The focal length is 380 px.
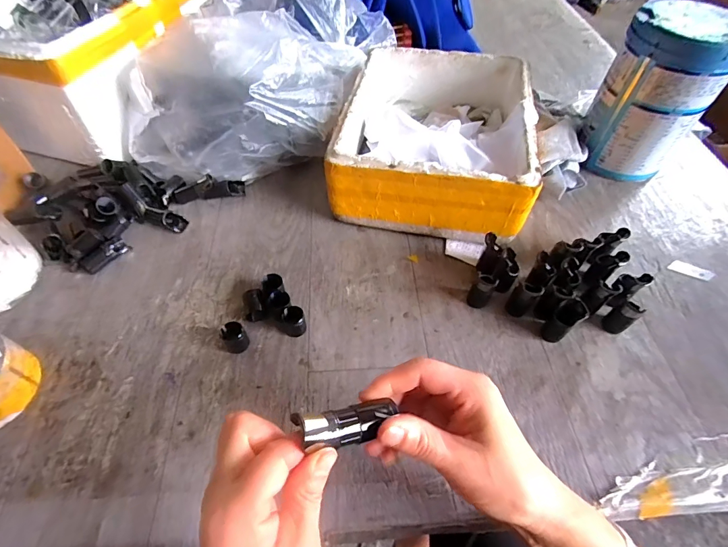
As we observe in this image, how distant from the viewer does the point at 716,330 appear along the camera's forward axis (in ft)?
1.356

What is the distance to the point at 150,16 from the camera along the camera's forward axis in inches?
20.50

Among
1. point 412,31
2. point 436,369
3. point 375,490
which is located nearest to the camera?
point 436,369

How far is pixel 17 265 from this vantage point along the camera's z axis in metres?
0.404

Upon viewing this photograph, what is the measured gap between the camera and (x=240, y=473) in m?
0.207

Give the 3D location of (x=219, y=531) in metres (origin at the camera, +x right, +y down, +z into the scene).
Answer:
(-0.070, 0.124, 0.185)

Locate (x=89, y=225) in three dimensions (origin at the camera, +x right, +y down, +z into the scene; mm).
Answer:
(-341, -60, 472)

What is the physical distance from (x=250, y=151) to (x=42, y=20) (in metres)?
0.351

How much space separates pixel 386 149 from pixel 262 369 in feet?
1.004

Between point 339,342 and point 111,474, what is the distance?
226mm

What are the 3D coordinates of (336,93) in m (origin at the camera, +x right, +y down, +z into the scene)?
(-0.039, -0.250, 0.531)

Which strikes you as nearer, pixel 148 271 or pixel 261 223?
pixel 148 271

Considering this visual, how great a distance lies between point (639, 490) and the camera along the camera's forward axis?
0.327m

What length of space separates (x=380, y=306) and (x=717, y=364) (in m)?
0.344

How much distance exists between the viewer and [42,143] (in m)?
0.533

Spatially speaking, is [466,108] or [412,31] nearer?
[466,108]

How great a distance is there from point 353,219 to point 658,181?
45.1cm

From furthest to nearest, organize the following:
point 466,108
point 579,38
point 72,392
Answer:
point 579,38, point 466,108, point 72,392

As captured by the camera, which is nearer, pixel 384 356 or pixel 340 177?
pixel 384 356

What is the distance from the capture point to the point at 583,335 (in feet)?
1.342

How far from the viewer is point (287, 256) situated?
18.30 inches

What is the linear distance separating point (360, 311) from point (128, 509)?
0.263 meters

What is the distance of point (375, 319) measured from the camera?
41.4cm
